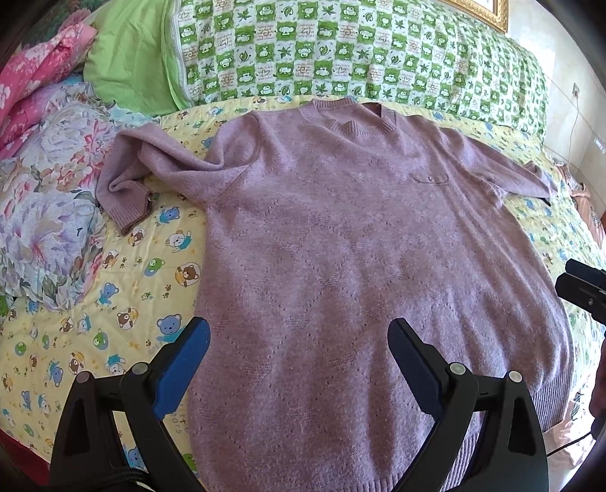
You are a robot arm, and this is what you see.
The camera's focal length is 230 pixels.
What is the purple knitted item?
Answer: A sweater.
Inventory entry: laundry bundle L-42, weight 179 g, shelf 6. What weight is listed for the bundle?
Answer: The listed weight is 179 g.
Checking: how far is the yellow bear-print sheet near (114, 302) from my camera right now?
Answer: 213mm
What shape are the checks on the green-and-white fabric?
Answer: The checks are square.
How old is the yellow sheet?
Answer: I can't tell its age from the photo.
